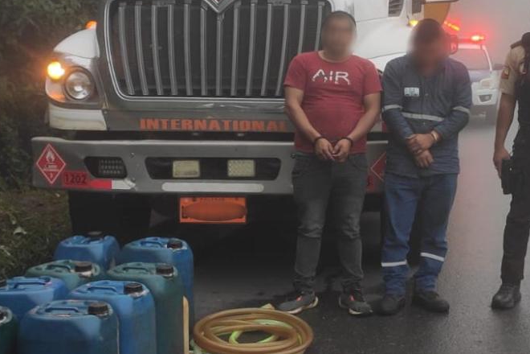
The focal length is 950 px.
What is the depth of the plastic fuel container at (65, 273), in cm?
451.2
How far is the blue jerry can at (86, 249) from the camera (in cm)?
507.8
